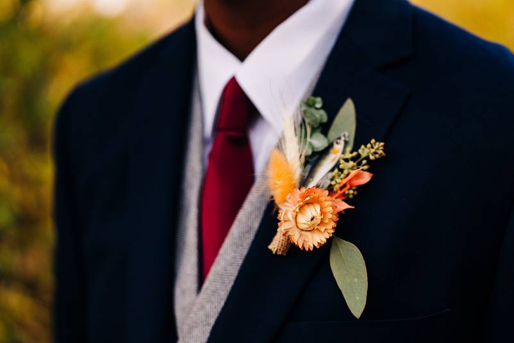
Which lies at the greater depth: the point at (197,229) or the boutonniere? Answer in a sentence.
The point at (197,229) lies farther out.
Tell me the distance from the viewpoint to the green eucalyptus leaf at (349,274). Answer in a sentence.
That's 468 mm.
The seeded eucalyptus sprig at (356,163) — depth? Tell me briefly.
Estimated at 484 mm.
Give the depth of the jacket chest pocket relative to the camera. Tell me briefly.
About 475 mm from the camera.
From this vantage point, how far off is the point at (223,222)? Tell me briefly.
Maybe 535 mm.
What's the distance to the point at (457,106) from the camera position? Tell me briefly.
Estimated at 491 mm.
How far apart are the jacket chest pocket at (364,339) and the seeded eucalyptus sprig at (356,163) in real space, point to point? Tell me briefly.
roughly 110 mm
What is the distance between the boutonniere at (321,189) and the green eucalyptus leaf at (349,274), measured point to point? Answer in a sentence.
My estimate is 56 mm.
